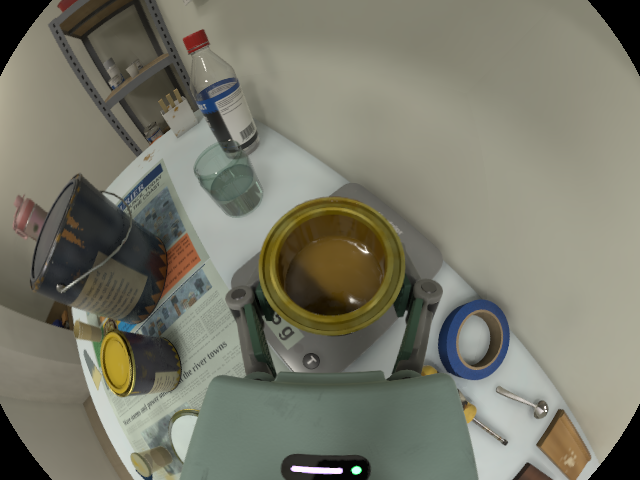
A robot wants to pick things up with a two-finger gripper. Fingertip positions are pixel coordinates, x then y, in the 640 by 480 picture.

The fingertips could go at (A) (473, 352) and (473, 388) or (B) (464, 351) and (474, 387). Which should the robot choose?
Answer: A

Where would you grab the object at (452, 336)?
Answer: [[454, 394], [480, 345]]

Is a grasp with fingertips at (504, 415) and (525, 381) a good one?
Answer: Yes

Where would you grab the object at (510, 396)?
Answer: [[515, 409], [524, 390]]

